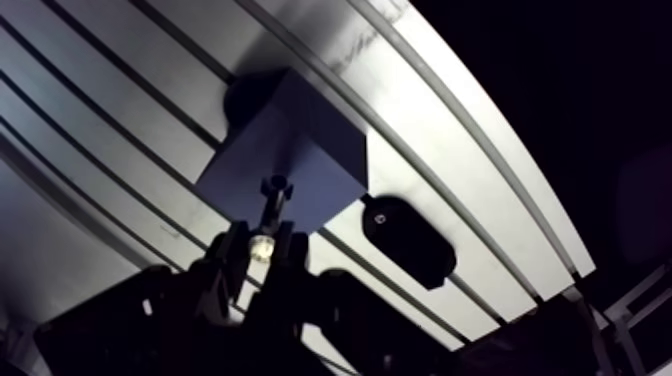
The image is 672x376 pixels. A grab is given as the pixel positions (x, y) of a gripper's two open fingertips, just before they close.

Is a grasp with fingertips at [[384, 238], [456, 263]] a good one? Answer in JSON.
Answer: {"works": false, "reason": "slips"}

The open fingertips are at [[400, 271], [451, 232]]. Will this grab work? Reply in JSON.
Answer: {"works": true}

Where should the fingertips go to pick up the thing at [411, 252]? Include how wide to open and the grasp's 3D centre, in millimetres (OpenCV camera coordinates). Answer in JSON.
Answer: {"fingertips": [[389, 272], [456, 229]], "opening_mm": 73, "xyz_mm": [77, 46, 321]}

